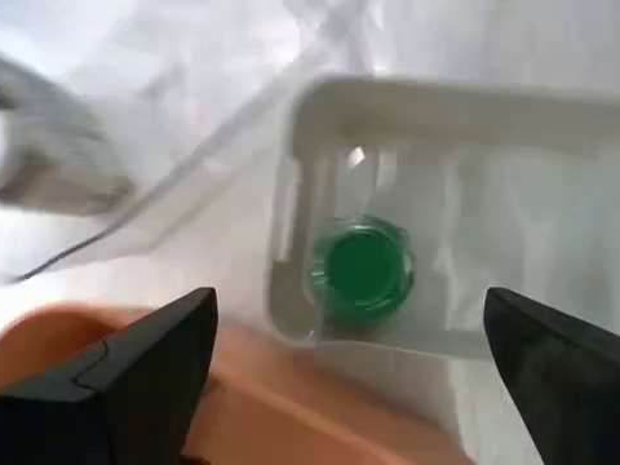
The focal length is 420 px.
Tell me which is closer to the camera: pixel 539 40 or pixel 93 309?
pixel 93 309

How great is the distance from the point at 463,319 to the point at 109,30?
32.5 centimetres

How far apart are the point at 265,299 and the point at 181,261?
2.61 inches

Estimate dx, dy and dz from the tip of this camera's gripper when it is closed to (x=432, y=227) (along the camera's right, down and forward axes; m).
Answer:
(0.069, -0.023, 0.166)

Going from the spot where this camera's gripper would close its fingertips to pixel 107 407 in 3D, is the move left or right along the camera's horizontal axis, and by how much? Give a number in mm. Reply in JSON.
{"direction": "left", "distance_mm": 40}

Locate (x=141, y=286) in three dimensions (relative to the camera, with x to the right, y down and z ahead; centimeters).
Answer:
(-12.1, 3.9, 30.3)

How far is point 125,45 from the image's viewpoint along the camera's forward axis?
30.8 cm

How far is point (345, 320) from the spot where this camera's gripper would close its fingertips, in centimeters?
17.7

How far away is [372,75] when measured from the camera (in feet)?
0.933

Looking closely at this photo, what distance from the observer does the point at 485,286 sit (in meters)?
0.269

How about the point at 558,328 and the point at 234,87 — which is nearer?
the point at 558,328

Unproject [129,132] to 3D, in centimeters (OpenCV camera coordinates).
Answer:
(-13.1, -7.3, 30.6)

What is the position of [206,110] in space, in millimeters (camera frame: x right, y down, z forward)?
(-74, -87, 299)

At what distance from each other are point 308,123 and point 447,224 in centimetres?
11.4

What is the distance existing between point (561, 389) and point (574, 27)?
0.923ft

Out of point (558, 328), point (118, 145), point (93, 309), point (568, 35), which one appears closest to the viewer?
point (558, 328)

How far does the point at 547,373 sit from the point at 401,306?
195 millimetres

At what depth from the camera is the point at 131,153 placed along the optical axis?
12.02 inches

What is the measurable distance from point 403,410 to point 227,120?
0.759 feet

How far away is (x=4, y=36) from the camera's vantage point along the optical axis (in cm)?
32.1

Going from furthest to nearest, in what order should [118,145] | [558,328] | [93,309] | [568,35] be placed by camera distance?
[118,145]
[568,35]
[93,309]
[558,328]

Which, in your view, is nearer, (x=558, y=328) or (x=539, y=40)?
(x=558, y=328)

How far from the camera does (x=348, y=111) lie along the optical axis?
0.831ft

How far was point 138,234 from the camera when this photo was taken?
304 mm

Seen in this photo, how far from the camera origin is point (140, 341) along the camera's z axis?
0.239ft

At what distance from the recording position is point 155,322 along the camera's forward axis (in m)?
0.082

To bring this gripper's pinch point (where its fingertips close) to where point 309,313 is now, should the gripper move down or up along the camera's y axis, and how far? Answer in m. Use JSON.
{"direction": "down", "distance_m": 0.035}
